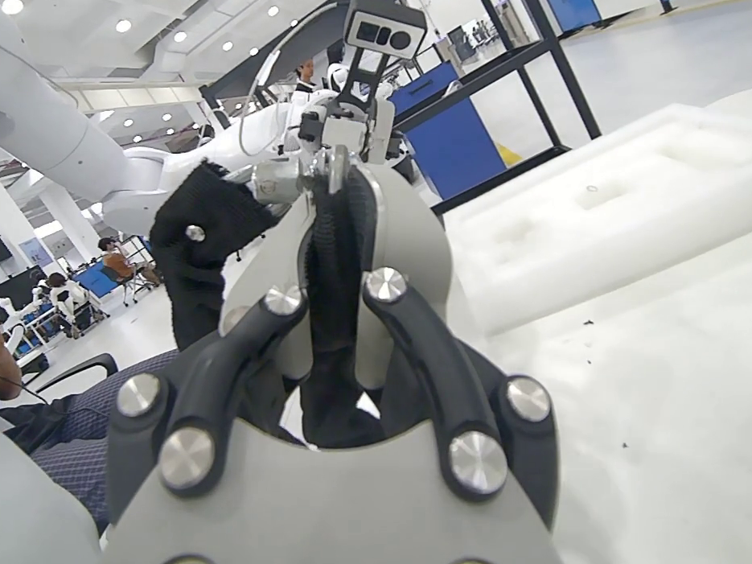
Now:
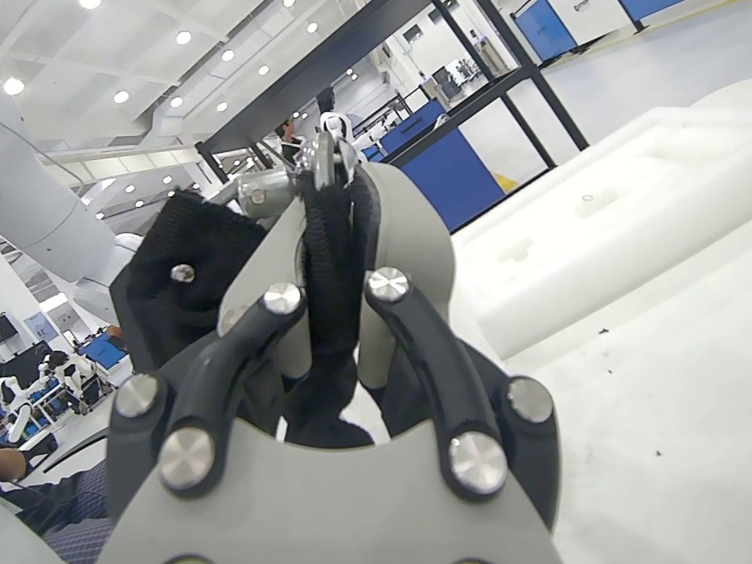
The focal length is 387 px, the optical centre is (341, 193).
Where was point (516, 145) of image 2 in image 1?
[524, 117]
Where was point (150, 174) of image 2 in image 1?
[150, 109]
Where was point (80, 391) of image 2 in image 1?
[73, 316]
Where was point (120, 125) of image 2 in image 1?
[120, 56]
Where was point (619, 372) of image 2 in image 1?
[597, 365]
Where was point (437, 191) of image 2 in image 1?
[438, 156]
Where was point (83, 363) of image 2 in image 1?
[76, 290]
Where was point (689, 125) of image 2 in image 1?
[705, 128]
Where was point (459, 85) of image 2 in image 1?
[474, 48]
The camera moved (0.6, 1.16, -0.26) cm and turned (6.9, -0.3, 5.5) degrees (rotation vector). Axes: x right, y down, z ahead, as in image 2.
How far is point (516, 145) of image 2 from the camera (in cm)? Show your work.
Match in image 1: (524, 117)
Lens distortion: small
With the camera's turn undone = (524, 117) rotated by (-6.9, 0.3, -5.5) degrees = (517, 147)
Disparity in y = 147 − 145 = 2 px, too small to triangulate
Estimated depth ≈ 276.4 cm
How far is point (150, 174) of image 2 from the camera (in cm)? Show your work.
Match in image 1: (150, 109)
Lens distortion: small
With the camera's turn undone = (150, 109) rotated by (-6.9, 0.3, -5.5) degrees = (151, 175)
Disparity in x = 151 − 150 = 1 px, too small to triangulate
Estimated depth ≈ 622.3 cm
